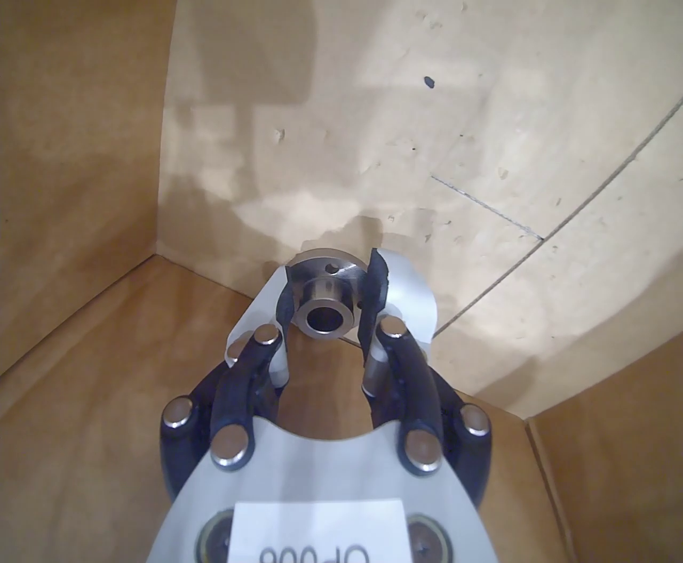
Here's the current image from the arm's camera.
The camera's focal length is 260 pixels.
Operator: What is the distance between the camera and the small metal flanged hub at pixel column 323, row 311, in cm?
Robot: approximately 12.8 centimeters
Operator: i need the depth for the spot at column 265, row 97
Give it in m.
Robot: approximately 0.097 meters
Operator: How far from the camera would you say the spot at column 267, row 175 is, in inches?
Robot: approximately 4.5 inches
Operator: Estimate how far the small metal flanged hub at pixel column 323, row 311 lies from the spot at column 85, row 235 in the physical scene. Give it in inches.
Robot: approximately 4.1 inches
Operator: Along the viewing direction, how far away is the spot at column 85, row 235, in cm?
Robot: approximately 9.6 centimeters
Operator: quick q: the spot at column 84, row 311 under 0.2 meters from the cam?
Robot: yes
